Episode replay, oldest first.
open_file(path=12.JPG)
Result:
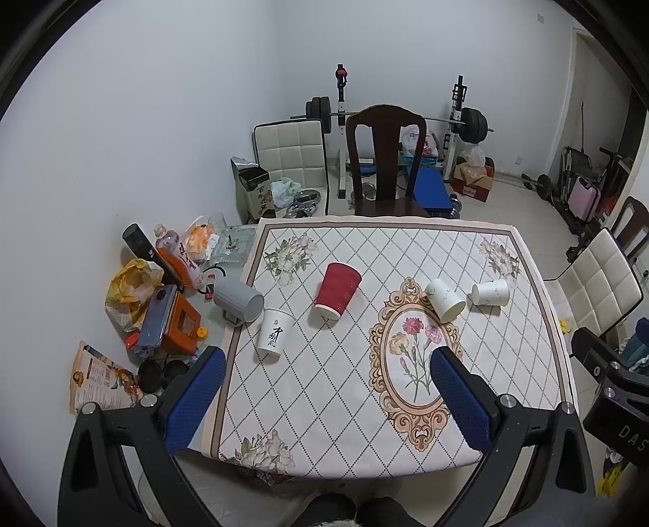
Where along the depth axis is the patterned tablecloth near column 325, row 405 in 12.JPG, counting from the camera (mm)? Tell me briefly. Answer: 451 millimetres, roughly.
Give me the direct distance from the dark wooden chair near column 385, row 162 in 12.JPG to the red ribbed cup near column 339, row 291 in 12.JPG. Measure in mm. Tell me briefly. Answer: Somewhere around 958 millimetres.
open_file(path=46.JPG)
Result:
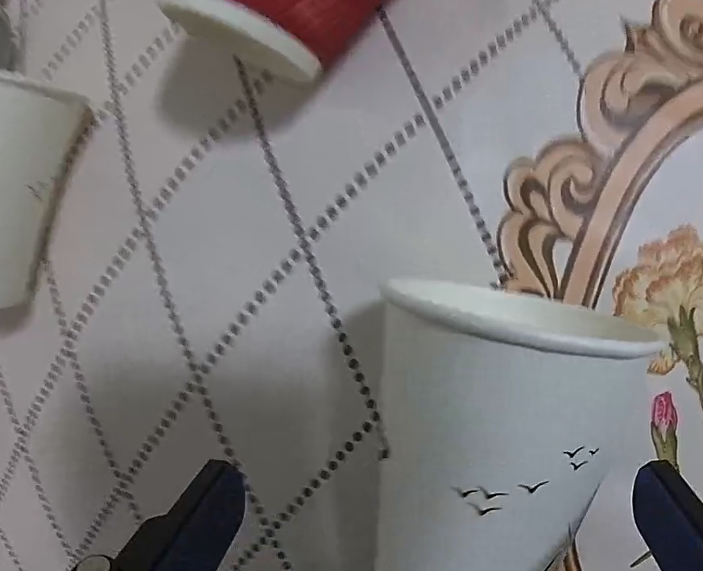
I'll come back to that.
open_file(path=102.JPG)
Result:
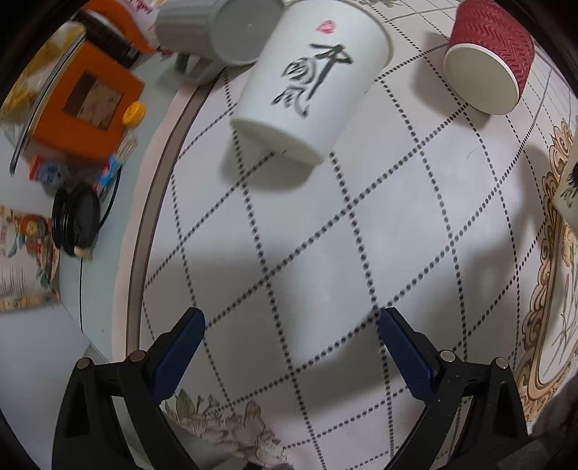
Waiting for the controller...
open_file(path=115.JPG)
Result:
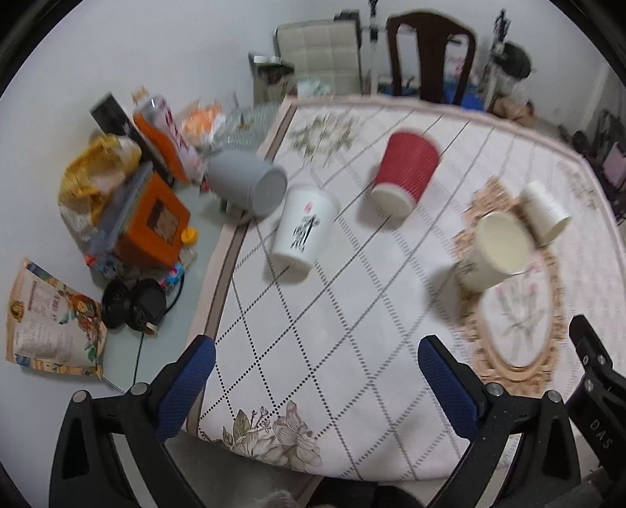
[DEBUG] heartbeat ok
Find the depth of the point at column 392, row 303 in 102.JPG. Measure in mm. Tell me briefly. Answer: Roughly 114 millimetres from the viewpoint.
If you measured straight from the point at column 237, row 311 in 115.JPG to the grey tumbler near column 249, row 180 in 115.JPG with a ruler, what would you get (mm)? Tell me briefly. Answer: It comes to 175 millimetres.
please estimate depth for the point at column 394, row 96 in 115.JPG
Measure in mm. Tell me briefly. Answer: The camera is 943 millimetres from the point at column 394, row 96 in 115.JPG.
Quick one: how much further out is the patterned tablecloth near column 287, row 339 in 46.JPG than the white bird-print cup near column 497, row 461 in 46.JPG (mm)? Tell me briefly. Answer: 78 millimetres farther.
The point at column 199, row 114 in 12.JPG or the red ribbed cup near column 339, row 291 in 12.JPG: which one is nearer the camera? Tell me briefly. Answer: The red ribbed cup near column 339, row 291 in 12.JPG, it seems.
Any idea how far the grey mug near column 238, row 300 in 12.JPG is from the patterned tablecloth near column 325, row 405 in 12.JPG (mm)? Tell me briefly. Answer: Best guess: 294 millimetres.
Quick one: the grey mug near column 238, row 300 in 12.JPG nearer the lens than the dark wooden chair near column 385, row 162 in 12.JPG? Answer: Yes
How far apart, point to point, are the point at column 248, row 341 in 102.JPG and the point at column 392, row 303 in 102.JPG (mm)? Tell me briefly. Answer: Roughly 92 millimetres.
